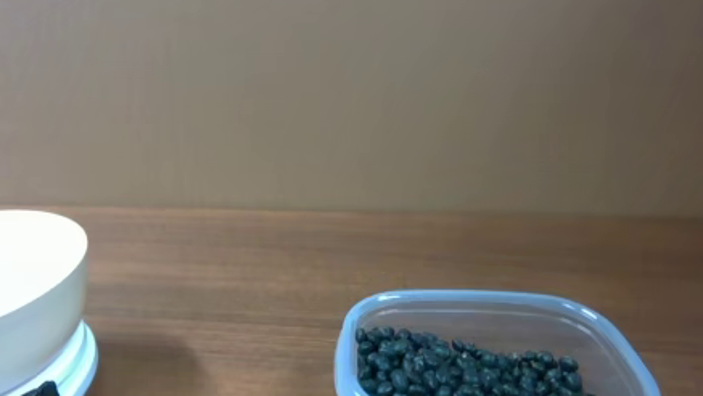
1. Estimate how far from the lens point 164,235 is. Use m. Leave out the unit.
0.569
2. From where this photo was taken, how far away is point 470,266 in m? Leave out the unit.
0.519
3. Give the depth of point 309,361 relative to the camera. Use m. Leave out the unit.
0.383
